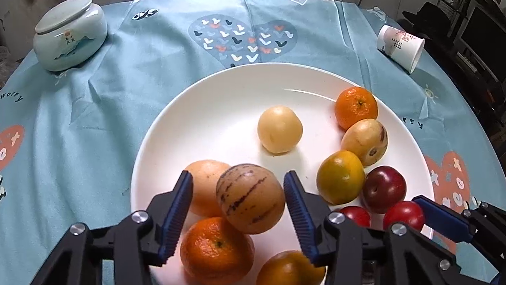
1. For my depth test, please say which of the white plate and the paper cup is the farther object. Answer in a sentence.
Measured from the camera, the farther of the white plate and the paper cup is the paper cup.
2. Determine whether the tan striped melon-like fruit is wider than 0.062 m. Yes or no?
No.
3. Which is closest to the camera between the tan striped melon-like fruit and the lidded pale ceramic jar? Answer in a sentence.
Weighing the tan striped melon-like fruit against the lidded pale ceramic jar for camera distance, the nearer is the tan striped melon-like fruit.
